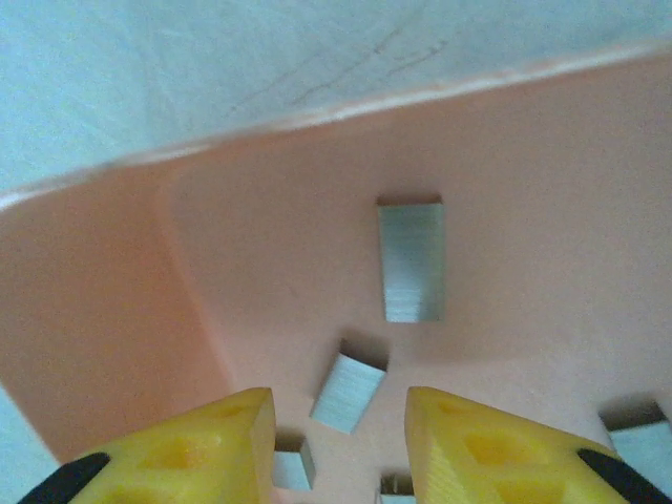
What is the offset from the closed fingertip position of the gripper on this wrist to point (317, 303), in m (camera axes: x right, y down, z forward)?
(-0.005, -0.023, 0.008)

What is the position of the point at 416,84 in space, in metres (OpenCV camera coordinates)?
(0.015, -0.030, 0.074)

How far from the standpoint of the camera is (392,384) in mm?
109

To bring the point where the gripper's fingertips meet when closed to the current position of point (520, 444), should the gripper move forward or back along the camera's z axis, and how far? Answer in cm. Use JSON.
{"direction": "back", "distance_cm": 2.5}

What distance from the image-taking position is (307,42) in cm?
7.4

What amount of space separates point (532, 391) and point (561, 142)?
0.200ft

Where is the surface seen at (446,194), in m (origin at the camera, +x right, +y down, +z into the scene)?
(0.023, -0.012, 0.083)

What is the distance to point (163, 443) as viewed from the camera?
6.9cm

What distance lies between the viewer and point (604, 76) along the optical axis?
68mm

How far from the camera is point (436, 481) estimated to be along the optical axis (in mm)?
67

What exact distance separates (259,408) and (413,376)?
0.146 ft

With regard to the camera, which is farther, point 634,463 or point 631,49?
point 634,463

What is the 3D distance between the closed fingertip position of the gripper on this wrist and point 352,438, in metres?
0.035

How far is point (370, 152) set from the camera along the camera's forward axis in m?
0.081

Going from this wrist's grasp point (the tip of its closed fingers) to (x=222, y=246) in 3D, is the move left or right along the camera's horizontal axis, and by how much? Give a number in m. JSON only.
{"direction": "left", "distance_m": 0.027}

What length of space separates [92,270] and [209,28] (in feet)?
0.165

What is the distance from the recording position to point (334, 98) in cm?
7.8

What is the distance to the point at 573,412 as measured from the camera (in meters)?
0.102

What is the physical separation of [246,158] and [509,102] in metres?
0.052

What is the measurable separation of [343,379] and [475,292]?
3.8 cm

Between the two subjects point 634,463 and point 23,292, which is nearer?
point 23,292

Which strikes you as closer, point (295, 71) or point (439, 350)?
point (295, 71)

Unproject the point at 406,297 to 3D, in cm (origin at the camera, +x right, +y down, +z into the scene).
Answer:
(1.6, 0.9, 8.8)

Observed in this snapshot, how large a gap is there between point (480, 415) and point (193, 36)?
88 mm

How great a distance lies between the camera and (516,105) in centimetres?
7.3
